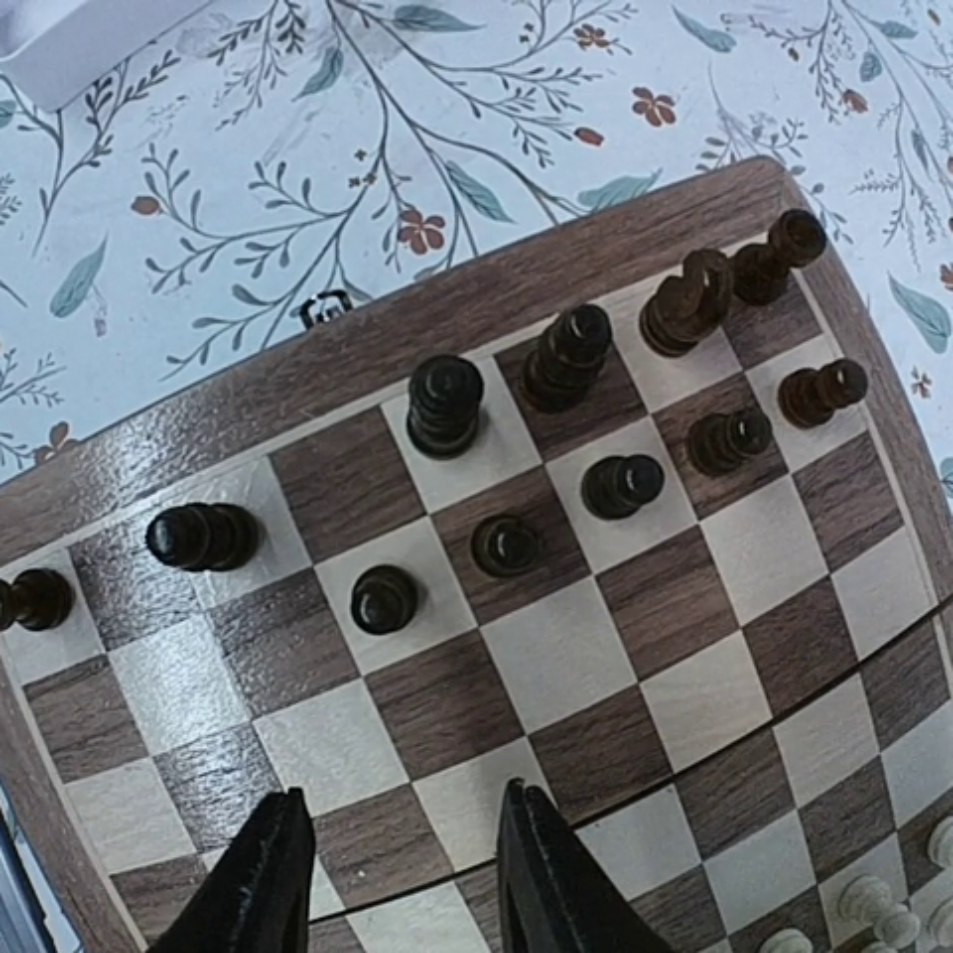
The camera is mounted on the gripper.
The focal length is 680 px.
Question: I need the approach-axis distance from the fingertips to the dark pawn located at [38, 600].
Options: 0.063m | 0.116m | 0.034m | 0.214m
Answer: 0.063m

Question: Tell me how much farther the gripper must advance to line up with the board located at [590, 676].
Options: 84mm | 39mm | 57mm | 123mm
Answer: 57mm

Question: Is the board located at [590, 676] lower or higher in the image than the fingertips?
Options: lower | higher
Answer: higher

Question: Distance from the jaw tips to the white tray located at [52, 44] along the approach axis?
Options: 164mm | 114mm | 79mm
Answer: 164mm

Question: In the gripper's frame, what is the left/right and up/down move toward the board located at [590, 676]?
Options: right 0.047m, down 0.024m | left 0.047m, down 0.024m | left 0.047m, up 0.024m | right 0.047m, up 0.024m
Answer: right 0.047m, down 0.024m

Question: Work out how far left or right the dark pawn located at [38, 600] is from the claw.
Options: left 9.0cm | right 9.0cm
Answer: left 9.0cm

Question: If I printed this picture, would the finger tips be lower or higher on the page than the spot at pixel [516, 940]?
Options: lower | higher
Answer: higher

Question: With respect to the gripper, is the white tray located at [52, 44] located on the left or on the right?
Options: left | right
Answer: left

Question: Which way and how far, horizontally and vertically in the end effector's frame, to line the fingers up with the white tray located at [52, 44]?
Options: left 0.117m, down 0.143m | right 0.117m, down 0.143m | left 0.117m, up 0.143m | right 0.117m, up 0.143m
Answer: left 0.117m, up 0.143m

